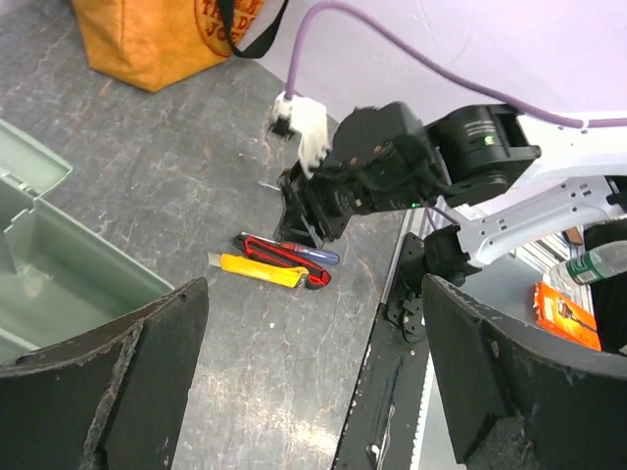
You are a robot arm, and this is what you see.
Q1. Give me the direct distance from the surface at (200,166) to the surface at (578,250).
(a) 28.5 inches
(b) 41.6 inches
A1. (b)

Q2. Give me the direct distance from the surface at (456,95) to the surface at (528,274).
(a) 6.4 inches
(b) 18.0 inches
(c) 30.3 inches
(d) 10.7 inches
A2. (b)

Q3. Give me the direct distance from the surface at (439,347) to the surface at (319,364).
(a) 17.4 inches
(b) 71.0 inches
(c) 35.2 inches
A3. (a)

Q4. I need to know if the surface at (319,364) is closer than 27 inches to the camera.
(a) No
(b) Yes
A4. (b)

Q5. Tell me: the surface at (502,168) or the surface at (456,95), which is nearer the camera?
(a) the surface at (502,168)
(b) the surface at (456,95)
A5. (a)

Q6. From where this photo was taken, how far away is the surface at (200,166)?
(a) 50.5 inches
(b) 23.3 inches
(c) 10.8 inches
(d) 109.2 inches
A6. (b)

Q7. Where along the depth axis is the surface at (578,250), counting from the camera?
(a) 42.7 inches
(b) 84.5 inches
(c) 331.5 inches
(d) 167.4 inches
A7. (a)

